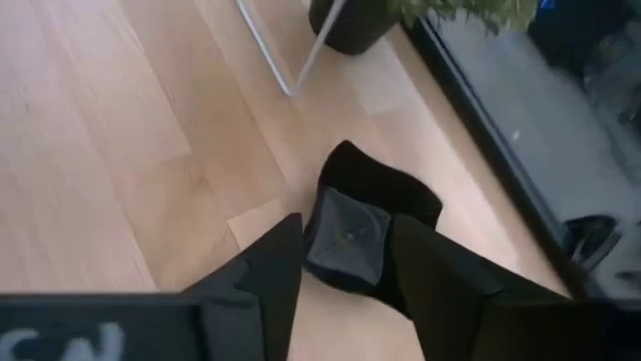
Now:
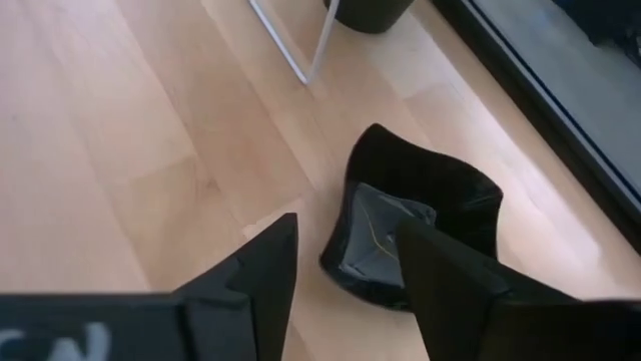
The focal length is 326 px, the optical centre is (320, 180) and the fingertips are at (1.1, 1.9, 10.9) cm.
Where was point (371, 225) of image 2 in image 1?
[337, 223]
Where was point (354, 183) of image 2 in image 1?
[323, 187]
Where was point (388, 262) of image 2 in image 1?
[346, 254]
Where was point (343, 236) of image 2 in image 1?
[313, 232]
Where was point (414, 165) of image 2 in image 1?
[376, 177]
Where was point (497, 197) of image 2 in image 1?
[437, 209]
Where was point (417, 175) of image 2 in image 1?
[376, 186]
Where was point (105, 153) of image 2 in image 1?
[109, 148]
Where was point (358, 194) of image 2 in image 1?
[327, 197]
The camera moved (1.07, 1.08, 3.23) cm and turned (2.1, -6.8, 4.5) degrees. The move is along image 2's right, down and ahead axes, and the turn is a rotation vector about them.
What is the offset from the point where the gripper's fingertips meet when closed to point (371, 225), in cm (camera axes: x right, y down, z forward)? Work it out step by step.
Match in image 1: (337, 223)
Lens distortion: small
Without the rotation = (337, 223) rotated by (-2.1, 6.8, -4.5) degrees = (380, 233)
Parallax in x = 380 - 371 = 9 px, too small to triangulate
Depth by eye ≈ 17.3 cm
Right of the camera = (x - centre x) · depth / focal length = (371 - 320) · 17.3 / 326 = 2.7 cm
Down from the camera = (y - centre y) · depth / focal length = (225 - 180) · 17.3 / 326 = 2.4 cm
Offset = (right, down, depth) - fingertips = (2.7, 2.4, 17.3) - (1.1, 1.9, 10.9) = (1.6, 0.5, 6.4) cm
Would the fingertips close on that exact spot? no
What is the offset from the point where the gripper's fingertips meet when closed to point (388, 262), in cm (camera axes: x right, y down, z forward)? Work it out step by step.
Match in image 1: (346, 254)
Lens distortion: small
Without the rotation = (346, 254) rotated by (-2.1, 6.8, -4.5) degrees = (392, 264)
Parallax in x = 392 - 388 = 4 px, too small to triangulate
Depth by eye ≈ 16.7 cm
Right of the camera = (x - centre x) · depth / focal length = (388 - 320) · 16.7 / 326 = 3.5 cm
Down from the camera = (y - centre y) · depth / focal length = (262 - 180) · 16.7 / 326 = 4.2 cm
Offset = (right, down, depth) - fingertips = (3.5, 4.2, 16.7) - (1.1, 1.9, 10.9) = (2.4, 2.3, 5.8) cm
Would the fingertips close on that exact spot? no
